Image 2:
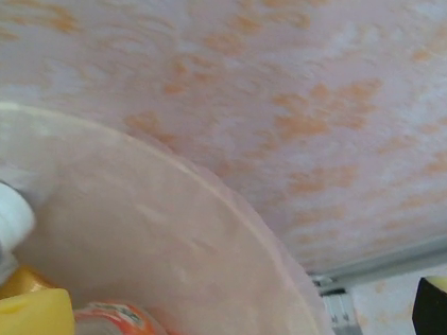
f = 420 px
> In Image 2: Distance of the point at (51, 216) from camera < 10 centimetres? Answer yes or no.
No.
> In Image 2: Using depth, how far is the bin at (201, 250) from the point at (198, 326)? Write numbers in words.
Five centimetres.
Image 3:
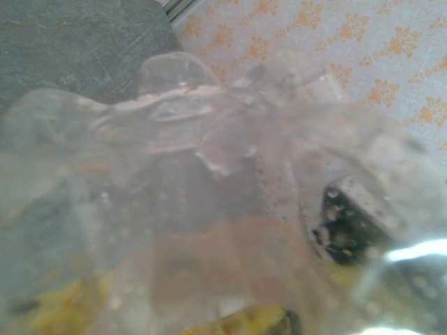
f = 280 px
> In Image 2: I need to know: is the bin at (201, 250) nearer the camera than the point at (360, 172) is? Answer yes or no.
Yes.
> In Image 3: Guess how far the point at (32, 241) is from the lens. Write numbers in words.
Nineteen centimetres.
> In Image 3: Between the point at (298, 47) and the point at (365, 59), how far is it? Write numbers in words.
Fourteen centimetres.
